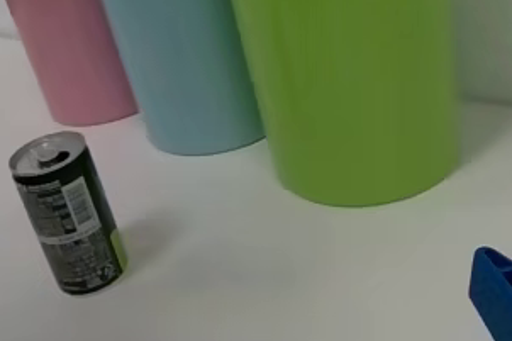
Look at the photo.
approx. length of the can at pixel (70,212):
11.2cm
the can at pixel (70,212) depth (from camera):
43.3cm
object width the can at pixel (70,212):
5.2cm
